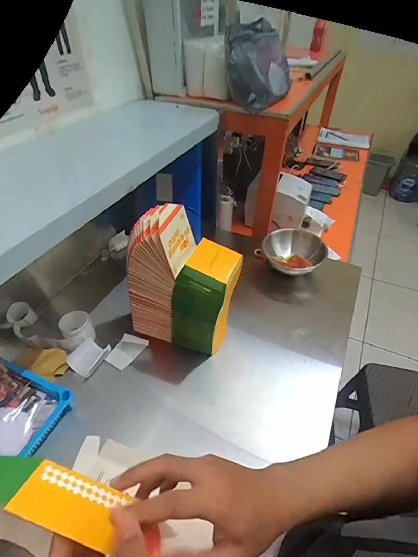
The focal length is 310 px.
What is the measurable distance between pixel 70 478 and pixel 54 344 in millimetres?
552

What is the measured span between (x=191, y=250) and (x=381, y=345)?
5.258 ft

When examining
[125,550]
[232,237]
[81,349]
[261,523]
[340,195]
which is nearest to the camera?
[125,550]

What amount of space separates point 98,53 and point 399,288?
2200mm

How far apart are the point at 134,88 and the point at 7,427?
93.5cm

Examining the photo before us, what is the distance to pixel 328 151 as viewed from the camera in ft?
5.694

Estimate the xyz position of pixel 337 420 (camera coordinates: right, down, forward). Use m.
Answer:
(0.573, 0.634, 1.406)

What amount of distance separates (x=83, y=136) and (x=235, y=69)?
0.439 meters

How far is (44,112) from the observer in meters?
0.716

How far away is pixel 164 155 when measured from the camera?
37.79 inches

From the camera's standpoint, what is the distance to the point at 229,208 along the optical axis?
1107mm

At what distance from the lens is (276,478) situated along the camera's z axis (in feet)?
1.089

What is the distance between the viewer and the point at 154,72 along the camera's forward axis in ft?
3.045

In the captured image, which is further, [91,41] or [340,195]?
[340,195]

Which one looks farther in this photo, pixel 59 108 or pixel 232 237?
pixel 232 237

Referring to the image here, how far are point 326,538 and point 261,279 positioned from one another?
3.168 feet

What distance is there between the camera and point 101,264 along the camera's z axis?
1093mm

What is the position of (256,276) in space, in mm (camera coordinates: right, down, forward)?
(188, -7, 1258)

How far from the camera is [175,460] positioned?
29.7 centimetres

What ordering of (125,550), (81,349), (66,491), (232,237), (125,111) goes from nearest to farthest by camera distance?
(125,550) < (66,491) < (81,349) < (125,111) < (232,237)

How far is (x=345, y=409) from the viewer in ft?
4.562

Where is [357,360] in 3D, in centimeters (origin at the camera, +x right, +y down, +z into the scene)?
(85.8, 47.5, 181.1)

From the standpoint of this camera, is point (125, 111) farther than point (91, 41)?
Yes
